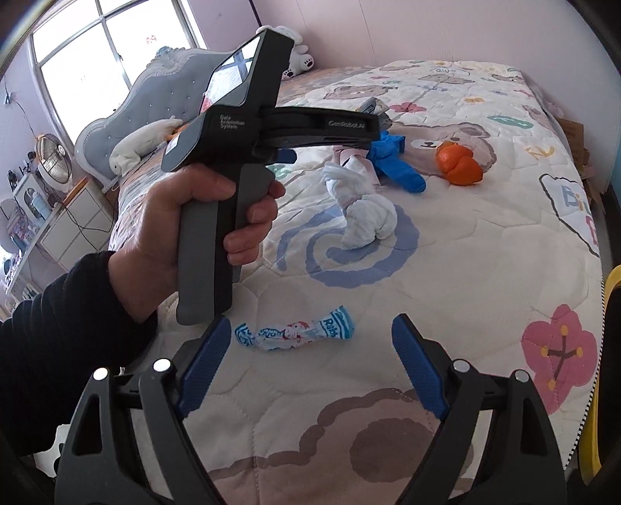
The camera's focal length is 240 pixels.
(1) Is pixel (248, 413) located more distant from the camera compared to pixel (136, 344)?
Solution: no
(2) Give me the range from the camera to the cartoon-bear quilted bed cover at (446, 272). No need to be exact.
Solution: about 15cm
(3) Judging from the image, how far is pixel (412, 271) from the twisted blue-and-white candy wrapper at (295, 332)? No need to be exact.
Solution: about 9cm
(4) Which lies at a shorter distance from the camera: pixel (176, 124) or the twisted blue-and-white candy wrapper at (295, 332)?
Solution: the twisted blue-and-white candy wrapper at (295, 332)
